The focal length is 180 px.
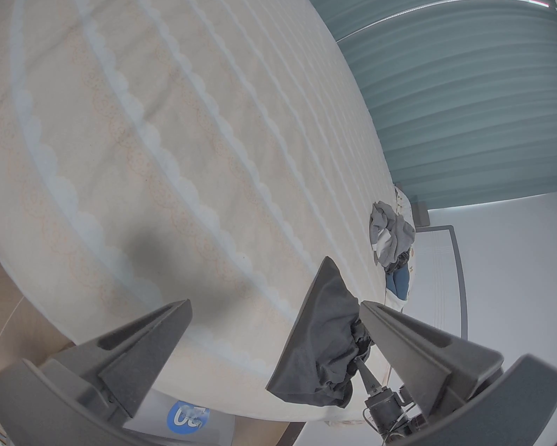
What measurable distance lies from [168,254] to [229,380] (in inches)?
5.60

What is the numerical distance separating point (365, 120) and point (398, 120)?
2.389ft

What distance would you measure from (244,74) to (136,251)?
0.783ft

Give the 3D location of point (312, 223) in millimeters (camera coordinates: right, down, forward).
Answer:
(52, 0, 280)

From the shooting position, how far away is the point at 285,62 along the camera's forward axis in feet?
0.90

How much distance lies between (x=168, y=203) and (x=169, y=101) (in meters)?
0.09

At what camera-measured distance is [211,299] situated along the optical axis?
145 millimetres

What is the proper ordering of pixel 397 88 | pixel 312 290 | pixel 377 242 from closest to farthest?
1. pixel 312 290
2. pixel 377 242
3. pixel 397 88

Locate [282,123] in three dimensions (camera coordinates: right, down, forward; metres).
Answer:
(0.006, -0.146, 0.246)

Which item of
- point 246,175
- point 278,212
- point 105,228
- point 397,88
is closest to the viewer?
point 105,228

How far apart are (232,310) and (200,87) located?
22.3 centimetres

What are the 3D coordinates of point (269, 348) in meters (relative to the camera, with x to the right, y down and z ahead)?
(-0.010, 0.147, 0.189)

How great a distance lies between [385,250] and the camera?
1.780ft

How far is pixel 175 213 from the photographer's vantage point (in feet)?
0.42

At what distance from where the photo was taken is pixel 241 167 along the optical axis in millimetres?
184

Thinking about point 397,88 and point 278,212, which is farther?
point 397,88

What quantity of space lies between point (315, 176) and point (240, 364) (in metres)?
0.28

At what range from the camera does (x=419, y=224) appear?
1.41m

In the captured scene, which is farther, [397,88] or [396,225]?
[397,88]

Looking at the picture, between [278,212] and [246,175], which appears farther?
[278,212]

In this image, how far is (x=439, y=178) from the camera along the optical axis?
1.28 meters

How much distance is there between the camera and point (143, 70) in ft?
0.34

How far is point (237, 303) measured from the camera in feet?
0.54
